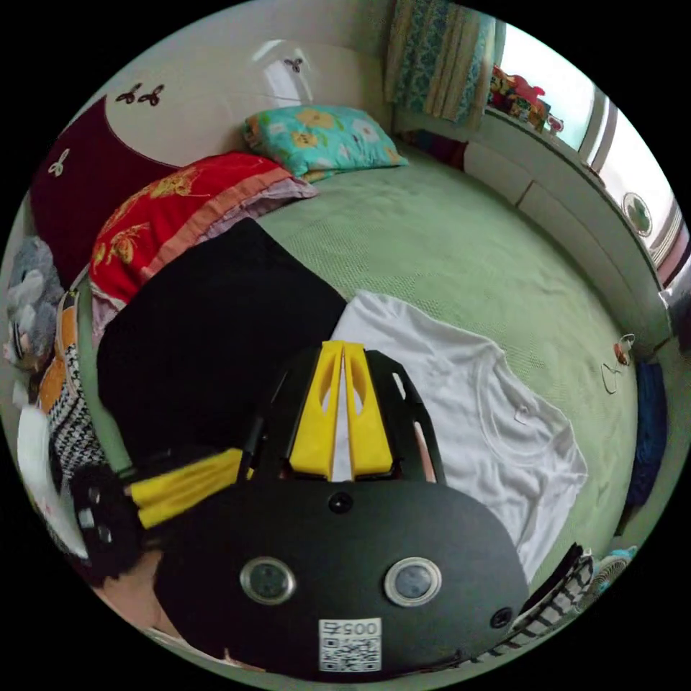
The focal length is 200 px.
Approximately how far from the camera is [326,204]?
456mm

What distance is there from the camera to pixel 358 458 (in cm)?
6.1

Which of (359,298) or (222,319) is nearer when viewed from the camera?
(222,319)

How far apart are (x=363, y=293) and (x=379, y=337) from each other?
0.070 m

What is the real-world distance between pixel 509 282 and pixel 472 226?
0.782 feet

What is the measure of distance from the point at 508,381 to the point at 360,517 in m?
0.337

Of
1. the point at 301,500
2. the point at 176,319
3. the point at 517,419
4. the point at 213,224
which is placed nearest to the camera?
the point at 301,500

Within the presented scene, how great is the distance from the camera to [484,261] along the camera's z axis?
41.0 cm

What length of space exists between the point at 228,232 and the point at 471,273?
47.8cm

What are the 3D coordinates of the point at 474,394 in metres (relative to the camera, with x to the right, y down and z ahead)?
(0.185, 0.067, 0.257)

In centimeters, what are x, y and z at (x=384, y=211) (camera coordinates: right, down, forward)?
(9.6, -36.7, 46.1)

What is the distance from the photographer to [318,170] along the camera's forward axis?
0.483 meters

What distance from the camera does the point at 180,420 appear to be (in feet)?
0.583

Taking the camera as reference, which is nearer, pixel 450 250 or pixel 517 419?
pixel 517 419

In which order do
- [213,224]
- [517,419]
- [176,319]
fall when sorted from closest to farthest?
[176,319] → [517,419] → [213,224]

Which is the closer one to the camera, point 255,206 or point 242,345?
point 242,345

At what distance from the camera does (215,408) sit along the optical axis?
19.2cm

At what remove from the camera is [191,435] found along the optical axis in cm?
17.8

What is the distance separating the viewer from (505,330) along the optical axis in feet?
1.044

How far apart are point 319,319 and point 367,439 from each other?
0.201m

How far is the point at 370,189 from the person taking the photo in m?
0.515

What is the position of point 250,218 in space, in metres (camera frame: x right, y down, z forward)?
(-0.166, -0.218, 0.272)

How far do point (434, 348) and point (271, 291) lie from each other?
242mm
